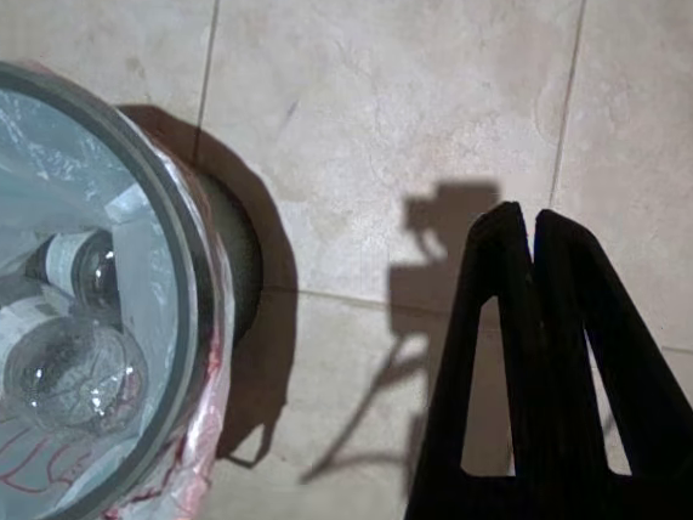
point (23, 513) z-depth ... 42.6 centimetres
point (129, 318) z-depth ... 45.9 centimetres
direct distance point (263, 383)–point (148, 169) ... 30.9 centimetres
